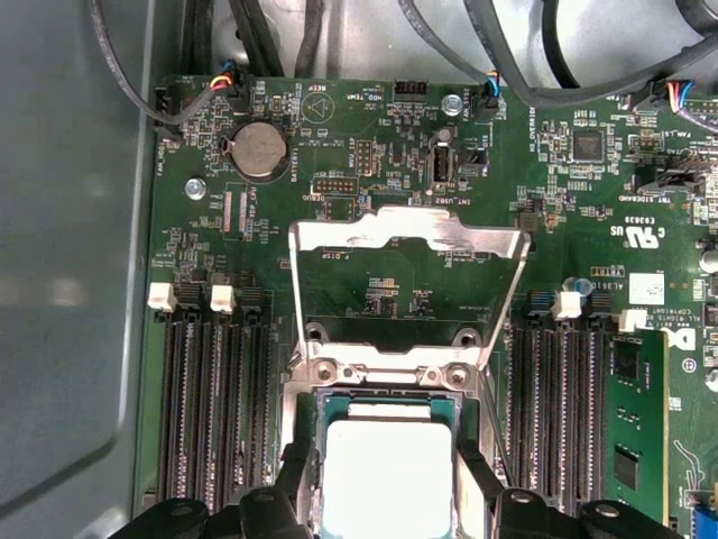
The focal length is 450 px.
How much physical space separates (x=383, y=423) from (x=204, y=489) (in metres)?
0.07

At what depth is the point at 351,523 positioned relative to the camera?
5.85 inches

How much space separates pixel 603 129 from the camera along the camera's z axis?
0.548ft

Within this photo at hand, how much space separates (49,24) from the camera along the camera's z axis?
112 millimetres

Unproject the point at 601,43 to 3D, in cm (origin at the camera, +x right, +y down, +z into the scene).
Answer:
(10.2, -9.6, 18.3)

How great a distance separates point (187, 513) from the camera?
0.319 feet

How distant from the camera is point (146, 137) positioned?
0.16 meters

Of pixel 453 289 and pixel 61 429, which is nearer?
pixel 61 429

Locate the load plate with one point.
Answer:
[408, 240]

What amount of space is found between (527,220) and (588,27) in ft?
0.30

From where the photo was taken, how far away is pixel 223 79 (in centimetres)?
14.5

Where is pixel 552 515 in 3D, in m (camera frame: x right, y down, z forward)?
(0.044, 0.055, 0.100)

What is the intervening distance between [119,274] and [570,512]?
0.580ft

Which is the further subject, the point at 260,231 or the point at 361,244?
the point at 260,231

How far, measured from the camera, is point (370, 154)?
6.52 inches

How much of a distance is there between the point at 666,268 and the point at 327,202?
12.9 centimetres

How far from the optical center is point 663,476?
128 mm
